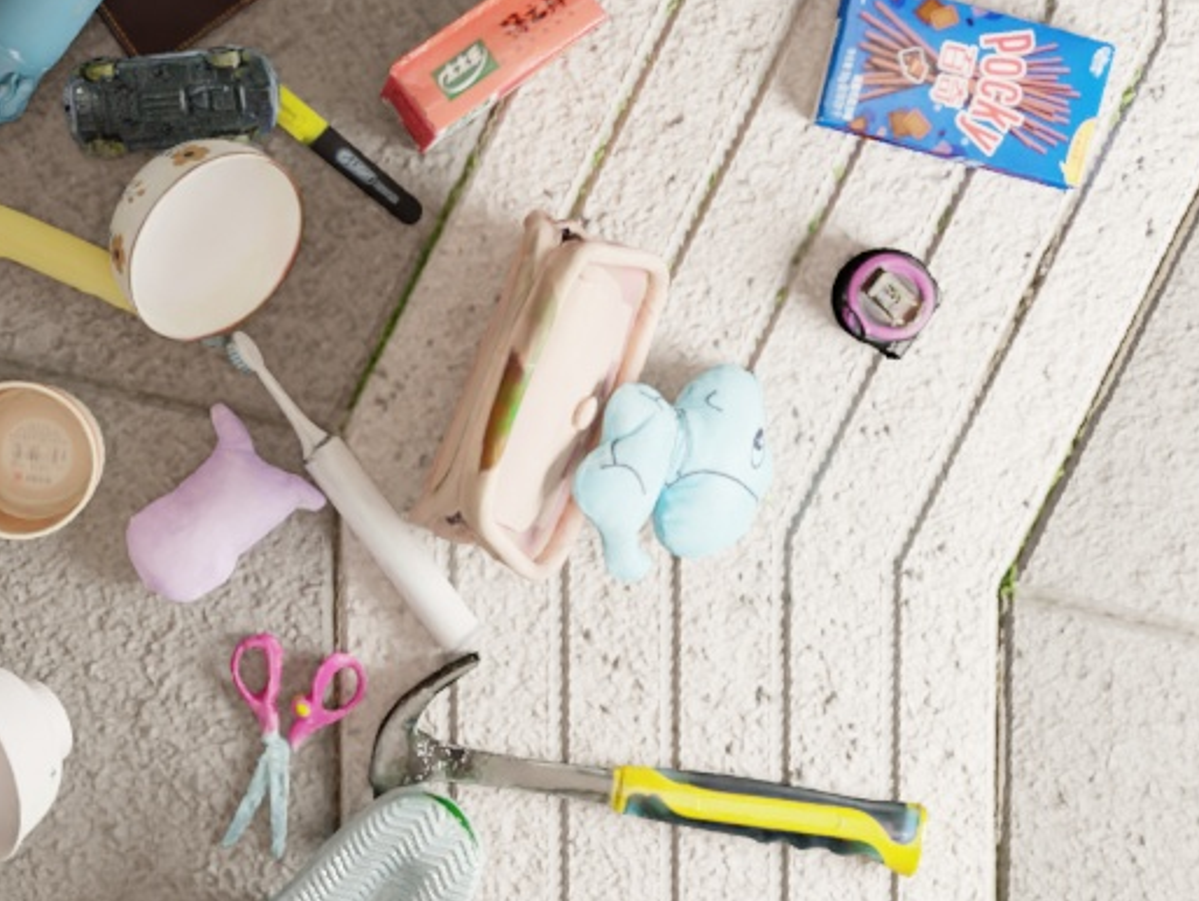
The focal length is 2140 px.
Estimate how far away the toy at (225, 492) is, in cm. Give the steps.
Opposite edges: (265, 459), (146, 587)
Actual size ≈ 9.8 cm
Size in the image = √((265 - 146)² + (587 - 459)²) = 175 px
Depth = focal length × actual size / size in the image = 2140 × 9.8 / 175 = 119.8 cm
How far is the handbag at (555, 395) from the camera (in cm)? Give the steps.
Opposite edges: (605, 239), (483, 550)
Actual size ≈ 17.3 cm
Size in the image = √((605 - 483)² + (550 - 239)²) = 334 px
Depth = focal length × actual size / size in the image = 2140 × 17.3 / 334 = 110.8 cm
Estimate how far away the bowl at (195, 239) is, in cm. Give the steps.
Opposite edges: (202, 140), (202, 339)
Actual size ≈ 10.9 cm
Size in the image = 339 - 140 = 199 px
Depth = focal length × actual size / size in the image = 2140 × 10.9 / 199 = 117.2 cm
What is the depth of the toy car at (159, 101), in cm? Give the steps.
Opposite edges: (64, 111), (281, 92)
Actual size ≈ 12.1 cm
Size in the image = √((281 - 64)² + (111 - 92)²) = 218 px
Depth = focal length × actual size / size in the image = 2140 × 12.1 / 218 = 118.8 cm
